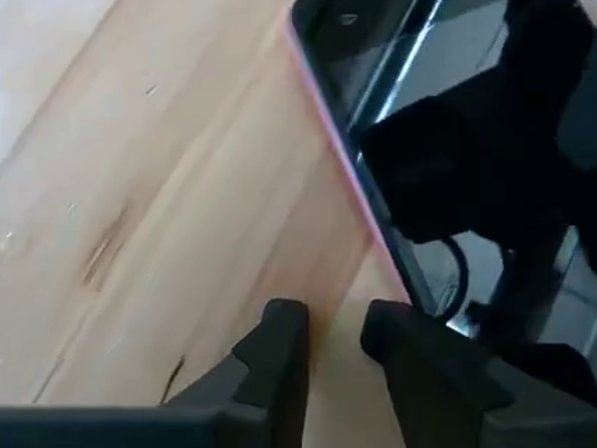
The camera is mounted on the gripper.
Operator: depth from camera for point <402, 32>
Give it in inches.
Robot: Point <402, 32> sits about 4.3 inches away.
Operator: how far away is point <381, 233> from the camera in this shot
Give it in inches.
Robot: It's roughly 4.0 inches from the lens.
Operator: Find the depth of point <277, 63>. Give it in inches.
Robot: 4.3 inches.
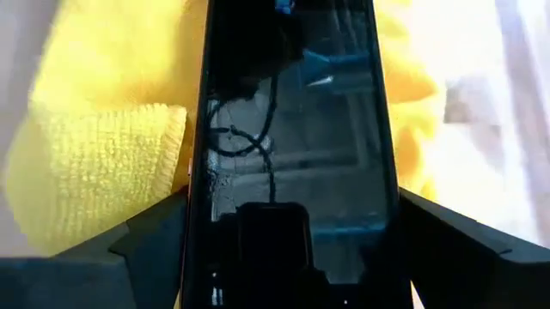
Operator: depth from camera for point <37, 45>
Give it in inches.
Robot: Point <37, 45> sits about 4.6 inches away.
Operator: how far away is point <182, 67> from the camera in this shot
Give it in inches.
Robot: It's roughly 4.9 inches from the lens.
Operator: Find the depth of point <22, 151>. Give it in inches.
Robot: 4.0 inches.
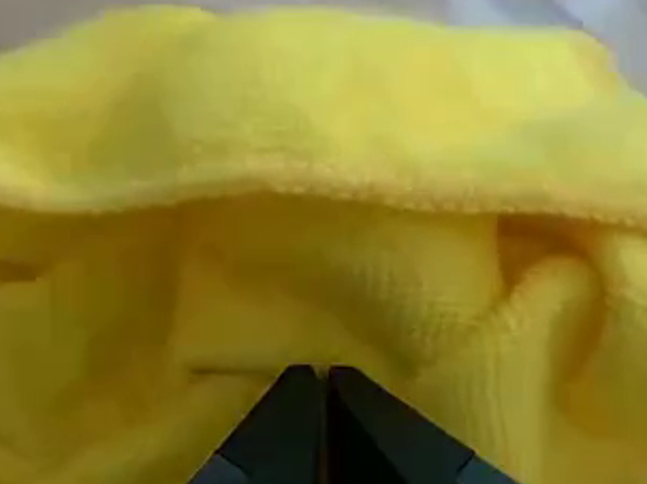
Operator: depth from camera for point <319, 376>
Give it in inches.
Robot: Point <319, 376> sits about 4.1 inches away.
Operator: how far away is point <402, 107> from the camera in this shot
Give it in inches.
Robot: It's roughly 4.6 inches from the lens.
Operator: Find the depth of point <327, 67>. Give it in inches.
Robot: 4.6 inches.
